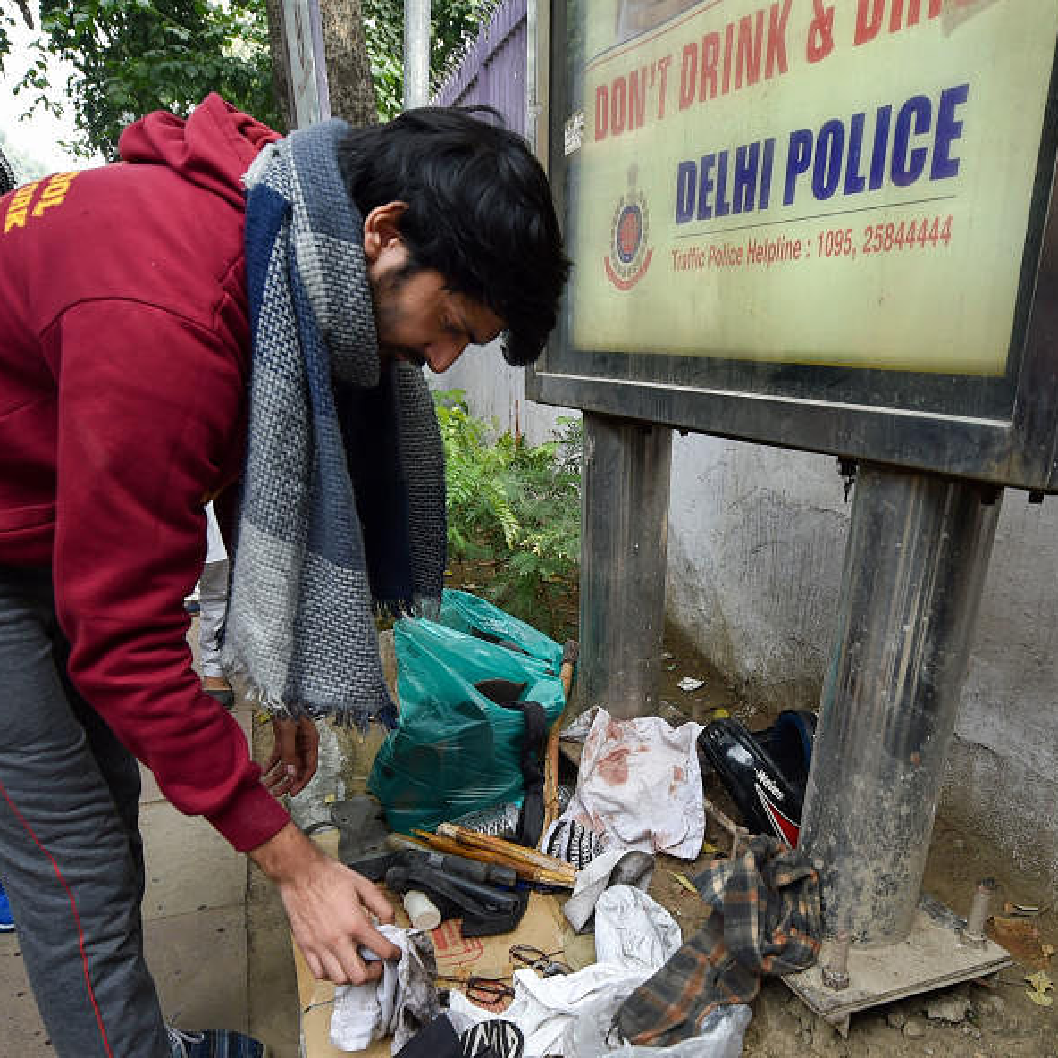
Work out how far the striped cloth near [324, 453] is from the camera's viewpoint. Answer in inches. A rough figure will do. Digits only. 51
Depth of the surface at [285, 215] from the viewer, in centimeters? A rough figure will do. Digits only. 118
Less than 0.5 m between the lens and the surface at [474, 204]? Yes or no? no
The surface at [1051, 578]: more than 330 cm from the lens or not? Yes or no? no
